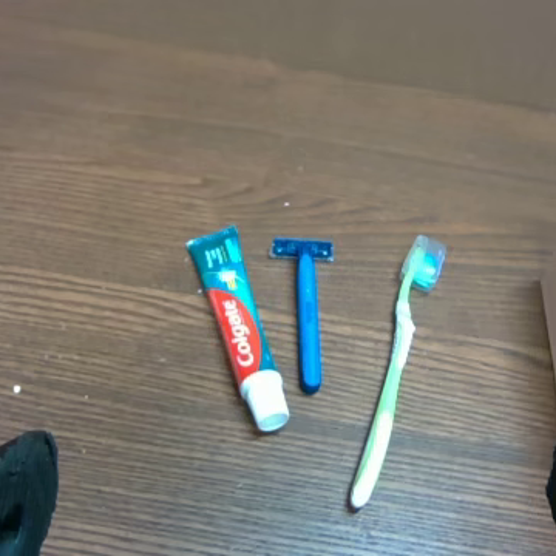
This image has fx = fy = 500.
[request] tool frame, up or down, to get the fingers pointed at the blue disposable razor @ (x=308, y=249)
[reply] down
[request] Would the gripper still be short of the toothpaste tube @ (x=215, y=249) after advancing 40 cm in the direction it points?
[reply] no
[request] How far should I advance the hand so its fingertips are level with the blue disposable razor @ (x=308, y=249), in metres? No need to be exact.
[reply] 0.24 m
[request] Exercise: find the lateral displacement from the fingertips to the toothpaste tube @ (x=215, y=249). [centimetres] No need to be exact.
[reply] 6 cm to the left
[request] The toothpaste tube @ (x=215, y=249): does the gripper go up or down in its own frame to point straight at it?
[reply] down
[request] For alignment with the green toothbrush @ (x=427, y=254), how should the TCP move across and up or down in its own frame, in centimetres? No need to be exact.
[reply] 8 cm to the right, 6 cm down
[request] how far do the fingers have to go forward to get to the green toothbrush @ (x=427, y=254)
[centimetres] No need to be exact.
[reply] 25 cm
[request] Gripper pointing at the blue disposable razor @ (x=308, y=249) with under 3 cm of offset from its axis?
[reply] no
